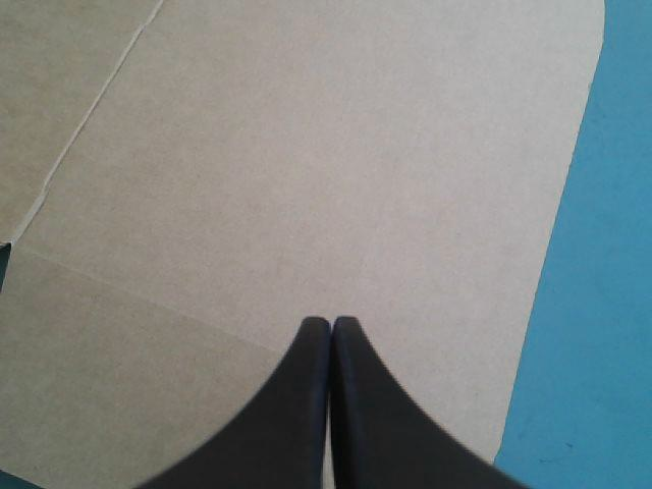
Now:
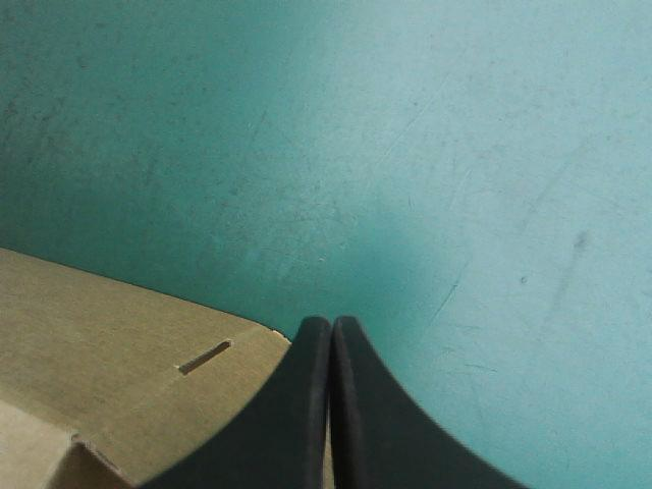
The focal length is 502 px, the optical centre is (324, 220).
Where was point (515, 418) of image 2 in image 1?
[489, 205]
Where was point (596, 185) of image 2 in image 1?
[555, 39]
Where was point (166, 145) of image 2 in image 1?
out of view
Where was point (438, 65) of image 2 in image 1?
out of view
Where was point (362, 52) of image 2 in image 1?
out of view
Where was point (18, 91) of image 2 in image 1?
out of view
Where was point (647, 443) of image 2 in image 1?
[598, 238]
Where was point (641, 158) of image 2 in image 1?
[586, 27]
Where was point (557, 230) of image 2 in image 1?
[526, 65]
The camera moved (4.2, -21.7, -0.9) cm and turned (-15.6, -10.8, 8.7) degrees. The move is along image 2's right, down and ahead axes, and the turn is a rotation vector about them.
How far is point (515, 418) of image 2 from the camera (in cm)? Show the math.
Same point in image 1: (489, 205)
Lens distortion: small
Without the rotation = (489, 205) rotated by (15.6, 10.8, -8.7) degrees = (599, 19)
Shift in y = 19 - 418 = -399 px
Pixels from centre = 19 - 220 = -201 px
Depth = (focal length · move down - pixels from centre · move ahead) / shift = (502 · (-21.7) - (-201) · (-0.9)) / (-399) = (-10893.4 - 180.9) / (-399) = -11074.3 / (-399) = 27.8 cm
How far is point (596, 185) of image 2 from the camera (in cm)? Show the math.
Same point in image 1: (555, 39)
Lens distortion: small
Without the rotation = (555, 39) rotated by (15.6, 10.8, -8.7) degrees = (686, -229)
Shift in y = -229 - 185 = -414 px
Pixels from centre = -229 - 220 = -449 px
Depth = (focal length · move down - pixels from centre · move ahead) / shift = (502 · (-21.7) - (-449) · (-0.9)) / (-414) = (-10893.4 - 404.1) / (-414) = -11297.5 / (-414) = 27.3 cm
